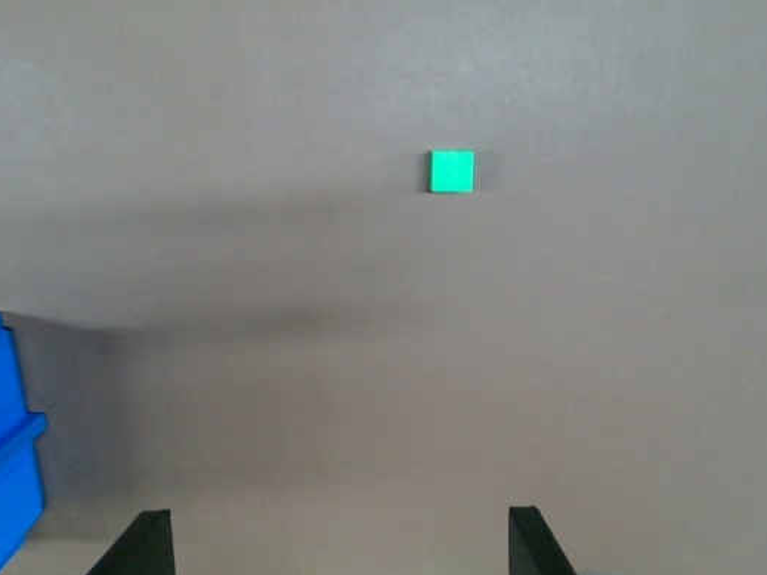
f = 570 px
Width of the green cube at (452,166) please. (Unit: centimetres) 3.7 centimetres
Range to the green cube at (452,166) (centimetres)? 50.2 centimetres
